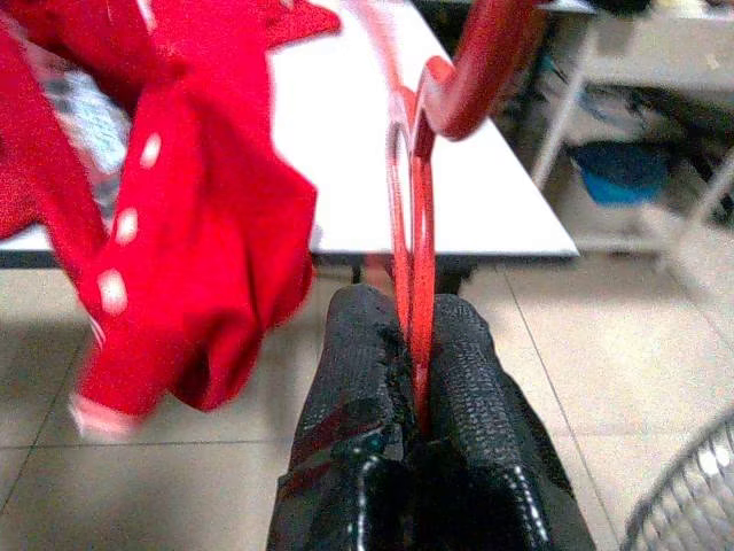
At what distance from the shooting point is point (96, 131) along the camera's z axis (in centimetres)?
27.6

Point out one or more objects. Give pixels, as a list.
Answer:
- thin red hanger [415, 207]

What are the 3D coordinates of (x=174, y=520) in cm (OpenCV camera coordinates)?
(-33.0, 44.8, 82.1)

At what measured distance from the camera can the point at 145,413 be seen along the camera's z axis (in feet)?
0.760

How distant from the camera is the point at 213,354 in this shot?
0.829 feet

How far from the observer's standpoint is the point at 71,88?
28.6cm

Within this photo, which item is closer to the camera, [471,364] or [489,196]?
[471,364]

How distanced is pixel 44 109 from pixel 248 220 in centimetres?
13.2

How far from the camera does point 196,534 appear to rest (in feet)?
2.647

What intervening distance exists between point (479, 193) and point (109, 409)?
0.280m

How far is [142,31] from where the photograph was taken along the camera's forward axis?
0.267 m

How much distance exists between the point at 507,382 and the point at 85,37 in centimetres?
32.0

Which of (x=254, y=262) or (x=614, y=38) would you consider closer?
(x=254, y=262)

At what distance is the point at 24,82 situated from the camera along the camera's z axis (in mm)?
264

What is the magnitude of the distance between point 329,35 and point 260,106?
25.5 cm

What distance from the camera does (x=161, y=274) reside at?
0.787ft

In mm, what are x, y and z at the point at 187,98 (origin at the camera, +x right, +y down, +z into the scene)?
(-100, -99, 267)

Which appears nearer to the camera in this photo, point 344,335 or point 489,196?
point 344,335
